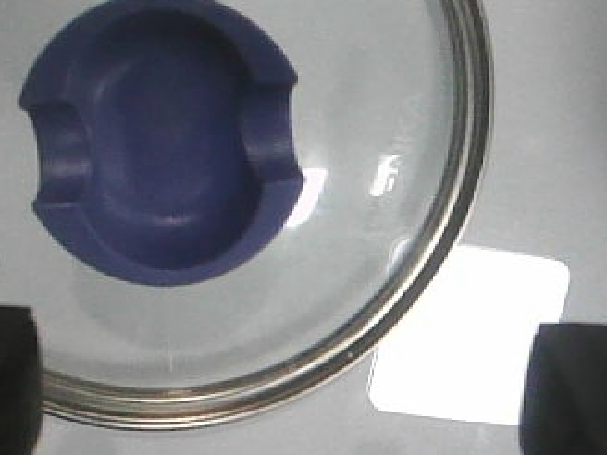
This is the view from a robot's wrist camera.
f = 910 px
(1) How much distance separates the camera from the spot at pixel column 606, row 139? Roughly is fine.
Solution: 263 millimeters
(2) Estimate the camera's range to the spot at pixel column 346, row 326. Roughly is fine.
Solution: 262 millimeters
(3) How far does the spot at pixel column 65, row 359 lie from the point of view of this shot? Roughly is fine.
Solution: 253 millimeters
(4) Estimate how far from the lens the spot at pixel column 348, row 2 is. Roughly is fine.
Solution: 242 millimeters
(5) the depth at the spot at pixel column 276, row 317? Roughly is fine.
Solution: 260 millimeters
(6) How far away does the spot at pixel column 163, row 0 sit from the point where this was shot? Roughly is fine.
Solution: 182 millimeters
